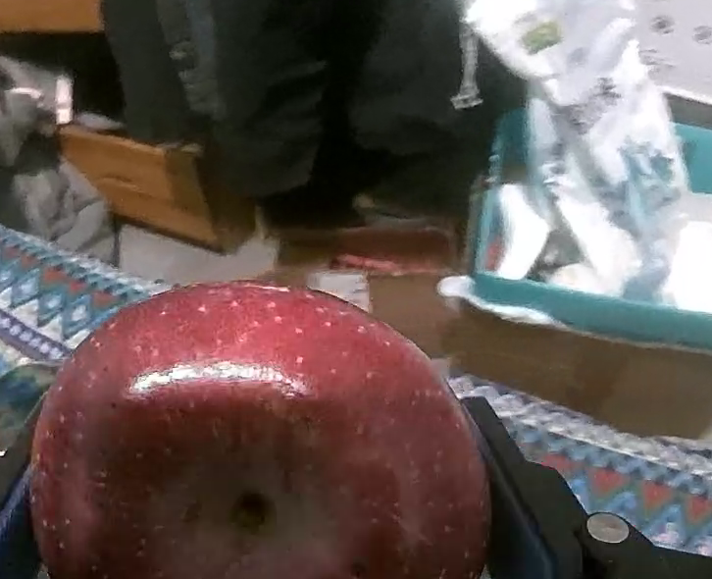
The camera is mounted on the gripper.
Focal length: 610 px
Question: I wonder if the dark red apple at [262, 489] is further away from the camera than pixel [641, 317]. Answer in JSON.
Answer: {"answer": false}

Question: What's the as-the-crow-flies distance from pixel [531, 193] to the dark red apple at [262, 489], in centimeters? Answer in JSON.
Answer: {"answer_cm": 57.6}

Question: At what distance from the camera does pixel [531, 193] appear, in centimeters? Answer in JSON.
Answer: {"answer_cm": 60.0}

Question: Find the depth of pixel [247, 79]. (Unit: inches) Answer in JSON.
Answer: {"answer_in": 21.9}

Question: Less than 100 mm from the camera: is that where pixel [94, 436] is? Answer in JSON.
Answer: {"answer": true}

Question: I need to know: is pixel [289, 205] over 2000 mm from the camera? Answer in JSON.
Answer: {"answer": false}

